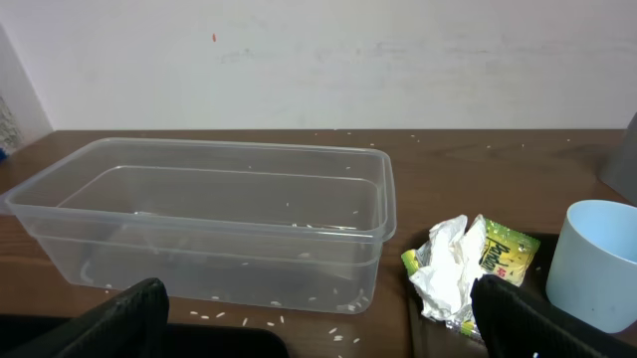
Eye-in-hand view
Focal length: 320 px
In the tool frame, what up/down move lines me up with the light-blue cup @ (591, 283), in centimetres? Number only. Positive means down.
10
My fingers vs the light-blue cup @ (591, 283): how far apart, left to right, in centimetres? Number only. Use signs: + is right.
20
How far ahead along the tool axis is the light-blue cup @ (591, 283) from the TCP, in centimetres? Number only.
10
